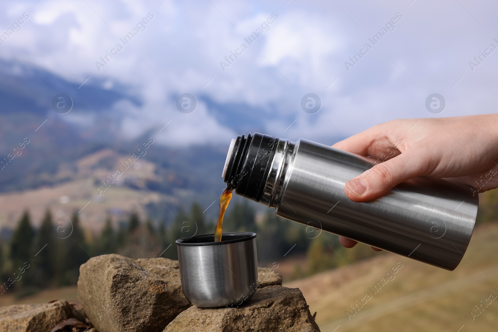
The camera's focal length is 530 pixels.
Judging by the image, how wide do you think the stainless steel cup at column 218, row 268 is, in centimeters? 6.8 centimeters
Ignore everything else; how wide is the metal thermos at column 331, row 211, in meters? 0.072 meters
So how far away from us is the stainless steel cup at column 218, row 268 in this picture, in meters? 0.454 meters
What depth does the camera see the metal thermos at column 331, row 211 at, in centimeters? 46.7 centimeters
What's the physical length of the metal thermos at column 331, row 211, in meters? 0.226 meters
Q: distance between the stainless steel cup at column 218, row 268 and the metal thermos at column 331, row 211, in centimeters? 11.1 centimeters
